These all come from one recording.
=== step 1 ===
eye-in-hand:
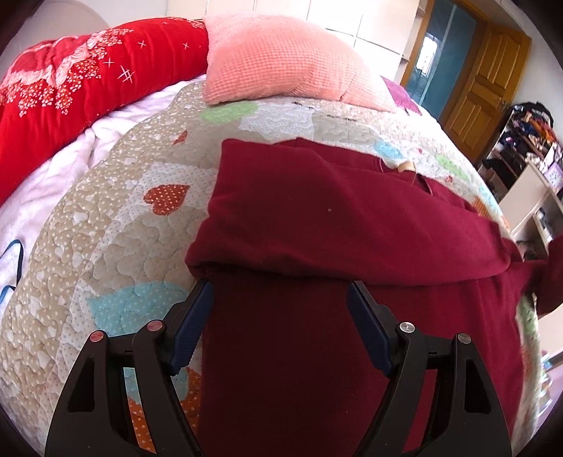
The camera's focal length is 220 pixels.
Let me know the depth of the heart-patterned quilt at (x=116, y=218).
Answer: 160 mm
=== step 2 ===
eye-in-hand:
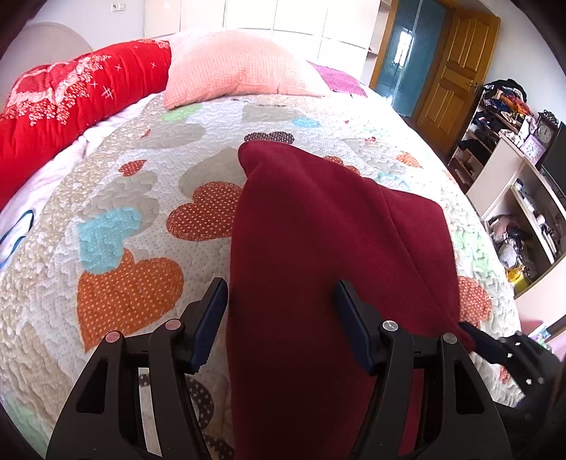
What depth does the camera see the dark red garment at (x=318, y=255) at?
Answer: 131 mm
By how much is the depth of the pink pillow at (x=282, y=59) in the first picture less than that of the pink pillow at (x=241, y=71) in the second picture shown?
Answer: 99 mm
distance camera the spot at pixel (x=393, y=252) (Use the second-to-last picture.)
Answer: 157 mm
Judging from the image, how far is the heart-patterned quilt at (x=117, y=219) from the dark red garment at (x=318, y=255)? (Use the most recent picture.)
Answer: 218 mm
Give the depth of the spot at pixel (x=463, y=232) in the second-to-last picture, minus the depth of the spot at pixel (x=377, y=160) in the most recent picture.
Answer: -147 mm
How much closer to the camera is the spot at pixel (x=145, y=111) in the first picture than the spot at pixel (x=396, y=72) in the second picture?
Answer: 1730 mm
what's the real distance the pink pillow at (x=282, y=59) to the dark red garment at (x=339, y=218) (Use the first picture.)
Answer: 298 mm
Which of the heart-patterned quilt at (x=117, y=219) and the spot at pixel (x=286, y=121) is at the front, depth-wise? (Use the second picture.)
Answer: the heart-patterned quilt at (x=117, y=219)
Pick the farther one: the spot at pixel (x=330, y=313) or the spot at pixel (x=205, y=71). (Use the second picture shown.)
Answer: the spot at pixel (x=205, y=71)
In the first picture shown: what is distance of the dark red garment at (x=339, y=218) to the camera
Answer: 165 mm
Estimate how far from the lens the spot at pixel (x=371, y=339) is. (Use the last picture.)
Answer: 70 mm
